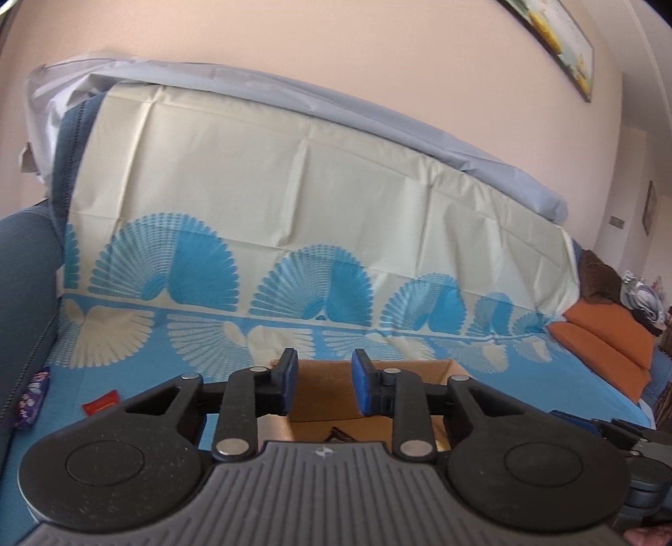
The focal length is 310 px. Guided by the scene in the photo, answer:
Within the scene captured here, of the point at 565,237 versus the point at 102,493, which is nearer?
the point at 102,493

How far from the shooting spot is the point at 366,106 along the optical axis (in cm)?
66.3

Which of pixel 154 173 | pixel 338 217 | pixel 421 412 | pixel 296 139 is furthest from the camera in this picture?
pixel 338 217

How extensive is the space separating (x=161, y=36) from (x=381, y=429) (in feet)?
2.93

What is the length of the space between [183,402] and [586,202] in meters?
1.94

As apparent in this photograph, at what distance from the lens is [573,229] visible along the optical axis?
1.25m

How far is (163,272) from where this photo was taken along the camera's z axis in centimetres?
48.2

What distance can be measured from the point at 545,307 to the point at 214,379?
1189mm

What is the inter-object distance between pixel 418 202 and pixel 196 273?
0.50m

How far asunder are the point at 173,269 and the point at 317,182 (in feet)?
1.02

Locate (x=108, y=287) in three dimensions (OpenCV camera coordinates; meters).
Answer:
(-0.368, 0.012, 0.436)

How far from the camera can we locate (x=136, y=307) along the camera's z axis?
46.2 cm

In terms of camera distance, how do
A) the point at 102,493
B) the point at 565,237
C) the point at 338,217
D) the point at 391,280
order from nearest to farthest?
the point at 102,493
the point at 338,217
the point at 391,280
the point at 565,237

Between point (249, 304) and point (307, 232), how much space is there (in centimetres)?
17.2

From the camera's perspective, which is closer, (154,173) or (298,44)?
(154,173)

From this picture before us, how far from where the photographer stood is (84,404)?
0.936ft

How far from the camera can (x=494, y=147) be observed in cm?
89.4

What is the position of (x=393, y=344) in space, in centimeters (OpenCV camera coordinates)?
(14.6, 13.9, 66.3)

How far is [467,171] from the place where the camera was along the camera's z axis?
753mm

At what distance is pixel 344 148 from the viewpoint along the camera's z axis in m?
0.59

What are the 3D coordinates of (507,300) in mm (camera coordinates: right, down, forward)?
(585, 66, 893)

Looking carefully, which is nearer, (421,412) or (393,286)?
(421,412)

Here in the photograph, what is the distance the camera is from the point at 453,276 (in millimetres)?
748
